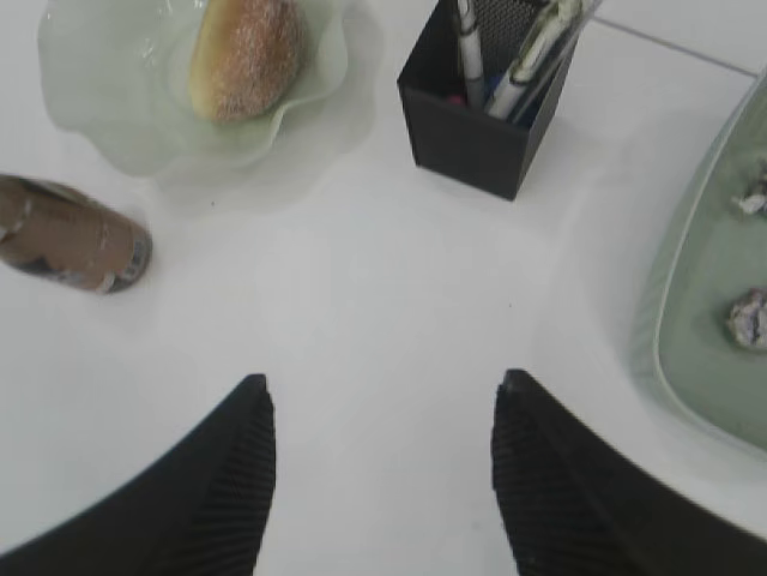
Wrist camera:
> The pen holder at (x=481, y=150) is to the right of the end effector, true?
Yes.
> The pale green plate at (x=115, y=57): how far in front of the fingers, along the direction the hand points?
About 36.1 centimetres.
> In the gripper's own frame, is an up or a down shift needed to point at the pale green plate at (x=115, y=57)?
Up.
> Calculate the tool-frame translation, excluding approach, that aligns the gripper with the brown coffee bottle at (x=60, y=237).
Left by 17.2 centimetres; down by 4.8 centimetres.
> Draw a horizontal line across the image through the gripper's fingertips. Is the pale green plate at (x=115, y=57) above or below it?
Above.
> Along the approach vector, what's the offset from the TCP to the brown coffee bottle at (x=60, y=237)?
About 20.8 centimetres.
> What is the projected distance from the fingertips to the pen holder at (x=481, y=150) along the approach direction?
About 22.0 centimetres.
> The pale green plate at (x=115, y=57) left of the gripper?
Yes.
